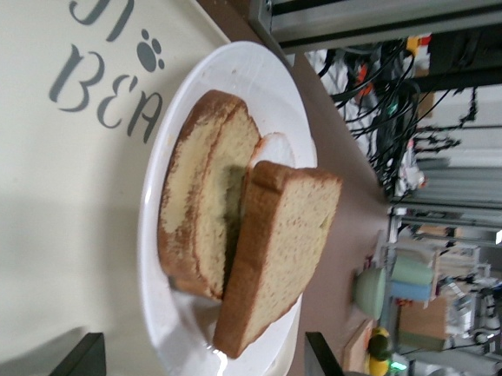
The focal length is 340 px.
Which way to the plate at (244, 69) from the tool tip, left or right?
Right
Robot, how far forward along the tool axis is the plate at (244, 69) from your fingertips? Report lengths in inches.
Approx. 1.7 in
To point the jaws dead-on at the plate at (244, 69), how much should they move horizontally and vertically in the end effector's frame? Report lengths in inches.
Right 0.8 in, then up 5.6 in
